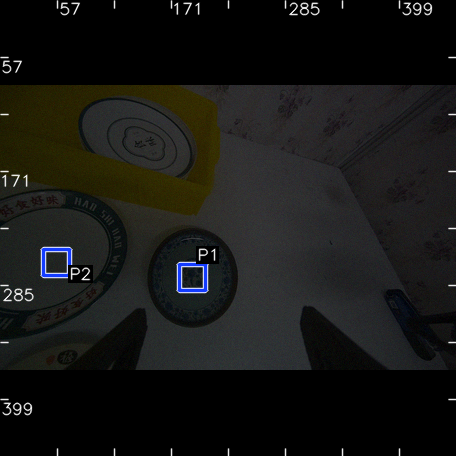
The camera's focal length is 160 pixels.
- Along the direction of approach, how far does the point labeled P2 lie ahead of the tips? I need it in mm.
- Approximately 115mm.
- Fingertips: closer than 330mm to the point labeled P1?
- yes
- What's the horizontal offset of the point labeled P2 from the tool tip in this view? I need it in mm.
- Roughly 228mm to the left for the point labeled P2.
